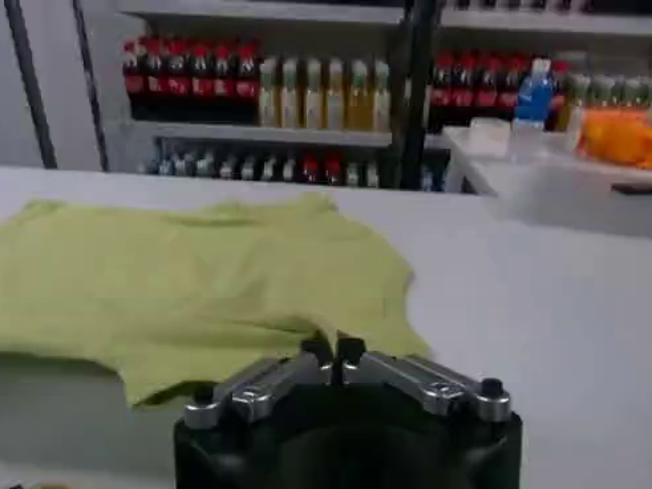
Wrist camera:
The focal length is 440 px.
foreground pick, the spot at pixel 80,161 vs the spot at pixel 407,63 = spot at pixel 407,63
farther of the spot at pixel 296,124 and the spot at pixel 565,354 = spot at pixel 296,124
the spot at pixel 117,91 distance from lens (meters) = 1.41
the spot at pixel 476,310 depth (from camera) (meters) = 0.44
the spot at pixel 626,101 depth (from camera) (meters) = 1.38
